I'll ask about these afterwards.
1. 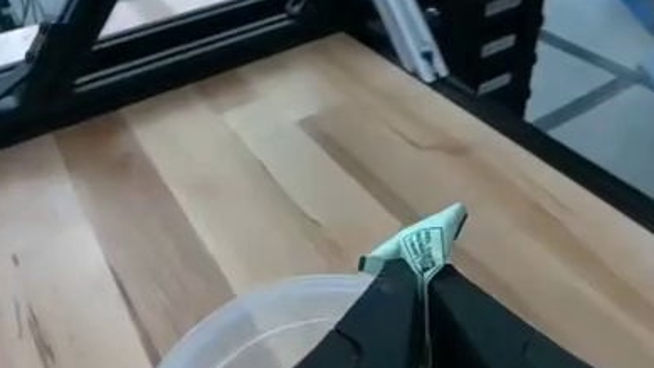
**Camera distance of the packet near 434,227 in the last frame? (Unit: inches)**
4.5 inches

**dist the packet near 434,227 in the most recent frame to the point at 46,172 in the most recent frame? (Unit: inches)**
11.5 inches

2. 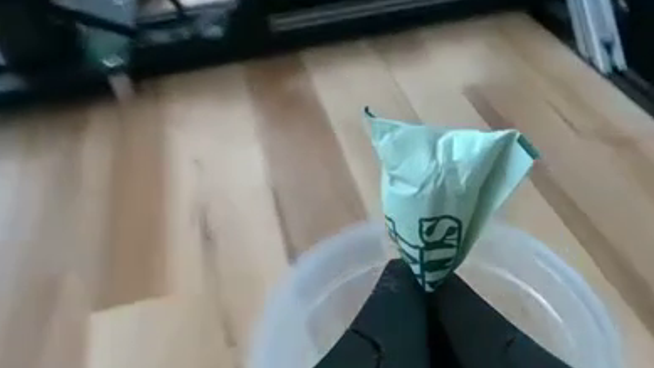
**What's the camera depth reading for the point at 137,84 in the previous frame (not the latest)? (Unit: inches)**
15.3 inches

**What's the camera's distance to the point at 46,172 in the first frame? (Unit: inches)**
13.3 inches

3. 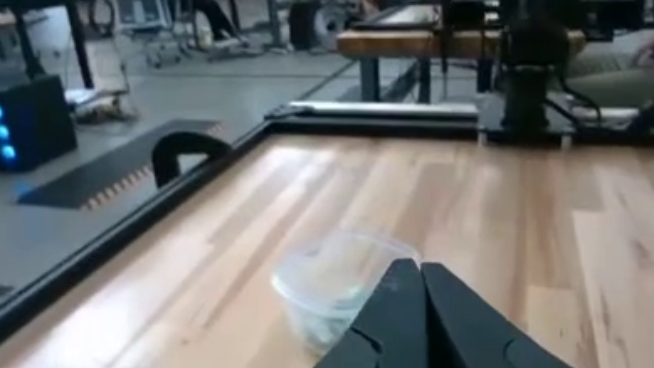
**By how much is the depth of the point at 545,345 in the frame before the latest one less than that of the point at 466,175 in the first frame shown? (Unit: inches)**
5.4 inches

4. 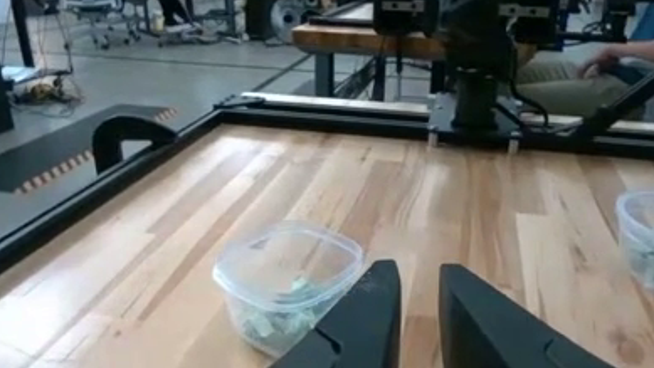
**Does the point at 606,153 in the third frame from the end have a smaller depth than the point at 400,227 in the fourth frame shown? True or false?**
true

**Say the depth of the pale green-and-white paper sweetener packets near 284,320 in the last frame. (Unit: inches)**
14.1 inches

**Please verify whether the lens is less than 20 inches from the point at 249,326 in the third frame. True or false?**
true

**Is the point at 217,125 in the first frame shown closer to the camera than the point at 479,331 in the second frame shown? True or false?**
false

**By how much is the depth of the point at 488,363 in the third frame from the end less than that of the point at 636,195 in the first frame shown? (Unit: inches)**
8.2 inches

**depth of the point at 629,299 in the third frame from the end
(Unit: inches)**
8.6 inches

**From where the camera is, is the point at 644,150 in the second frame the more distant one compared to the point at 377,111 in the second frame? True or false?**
false

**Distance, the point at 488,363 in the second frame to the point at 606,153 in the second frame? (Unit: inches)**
10.4 inches

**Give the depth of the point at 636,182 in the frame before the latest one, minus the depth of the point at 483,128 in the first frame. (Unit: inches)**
9.5 inches

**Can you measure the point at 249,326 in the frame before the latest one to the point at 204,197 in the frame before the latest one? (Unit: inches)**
10.3 inches

